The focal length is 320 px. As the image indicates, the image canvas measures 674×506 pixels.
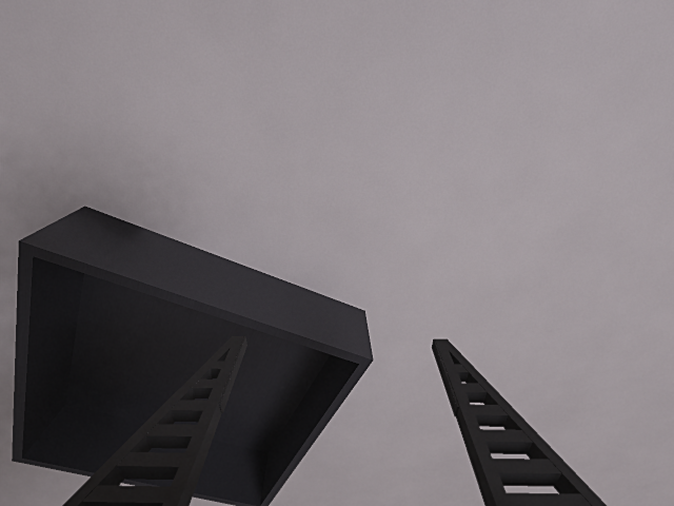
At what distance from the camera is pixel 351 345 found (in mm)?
174

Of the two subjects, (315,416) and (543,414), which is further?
(543,414)

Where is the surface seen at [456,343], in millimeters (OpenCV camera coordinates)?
(83, 62, 224)

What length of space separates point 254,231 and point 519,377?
22.0 cm

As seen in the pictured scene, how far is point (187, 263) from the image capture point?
17.0 cm

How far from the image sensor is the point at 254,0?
13.2 centimetres

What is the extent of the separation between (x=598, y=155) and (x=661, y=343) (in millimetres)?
162

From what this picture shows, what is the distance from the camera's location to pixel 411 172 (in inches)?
6.59

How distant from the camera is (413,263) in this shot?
0.193 metres

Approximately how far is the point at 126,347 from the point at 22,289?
0.271 ft

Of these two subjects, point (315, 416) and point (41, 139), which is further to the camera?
point (315, 416)

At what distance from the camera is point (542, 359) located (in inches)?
9.23

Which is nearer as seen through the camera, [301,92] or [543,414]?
[301,92]

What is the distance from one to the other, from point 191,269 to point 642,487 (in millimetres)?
467

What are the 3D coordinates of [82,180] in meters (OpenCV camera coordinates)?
(-0.129, -0.037, 0.165)

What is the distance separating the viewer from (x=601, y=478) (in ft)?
1.024

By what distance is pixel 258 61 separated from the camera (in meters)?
0.143
